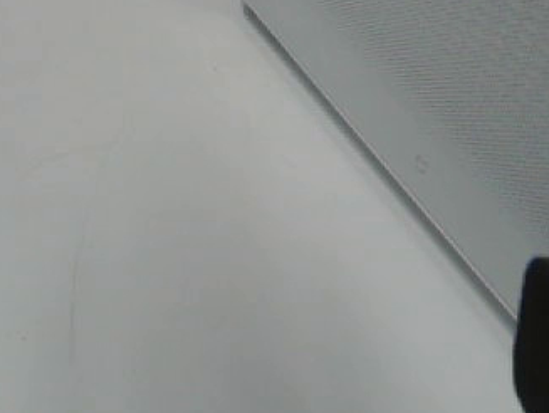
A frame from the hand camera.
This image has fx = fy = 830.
The range from the camera to the point at (49, 318) is 39 cm.
As far as I can tell, the point at (31, 93) is 47 cm from the camera.
A string stretched from the point at (316, 185) to the point at (376, 83) would measure 6 cm.
Straight-line distance, the point at (410, 123) to the point at (49, 318): 20 cm.
